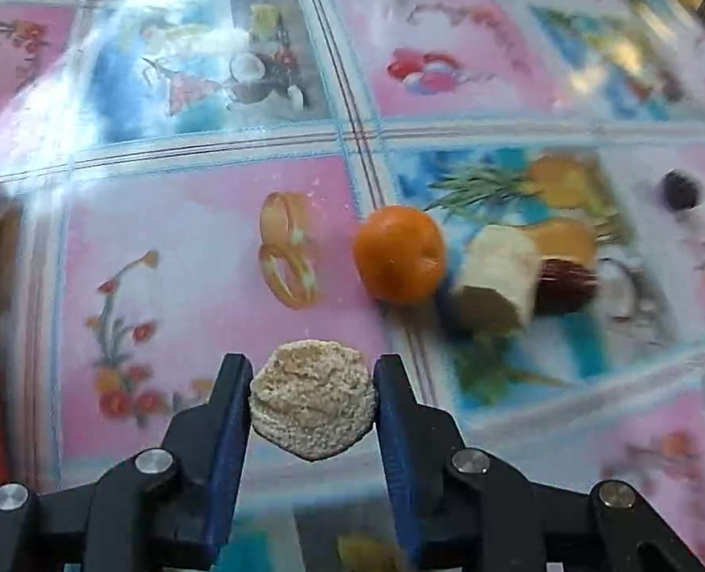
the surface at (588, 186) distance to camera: 23.9 centimeters
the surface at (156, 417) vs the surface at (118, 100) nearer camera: the surface at (156, 417)
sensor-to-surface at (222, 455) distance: 8.4 centimeters
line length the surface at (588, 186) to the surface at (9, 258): 28.5 centimeters
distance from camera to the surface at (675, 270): 22.5 centimeters
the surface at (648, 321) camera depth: 20.9 centimeters
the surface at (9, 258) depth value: 17.6 centimeters
